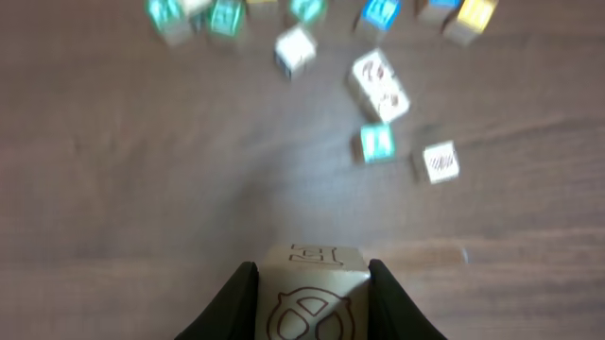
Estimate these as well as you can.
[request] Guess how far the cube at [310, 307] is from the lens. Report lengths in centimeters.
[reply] 7.9 cm
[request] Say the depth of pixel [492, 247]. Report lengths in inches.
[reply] 12.6 in
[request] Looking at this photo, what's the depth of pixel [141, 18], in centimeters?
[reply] 31.2 cm
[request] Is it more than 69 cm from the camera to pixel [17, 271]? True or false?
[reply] false
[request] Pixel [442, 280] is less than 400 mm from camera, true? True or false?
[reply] true
